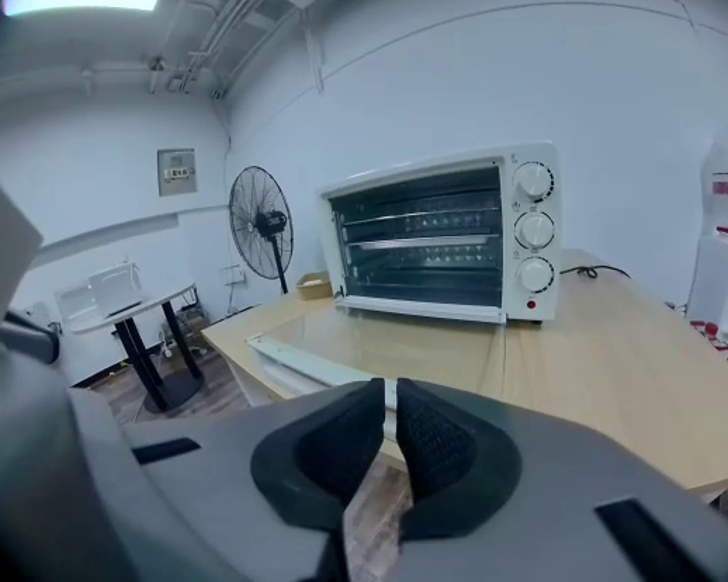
Where along the depth axis is point (527, 144), counting from the camera (centimetres)?
Answer:
18.3 centimeters
Where along the depth axis is point (468, 117), counting from the camera (centimetres)?
Answer:
81.0 centimeters
I want the one farther from the camera, point (467, 257) or point (215, 234).
Answer:
point (215, 234)
depth of point (422, 114)
Give it in centimetres.
Answer:
94.0 centimeters
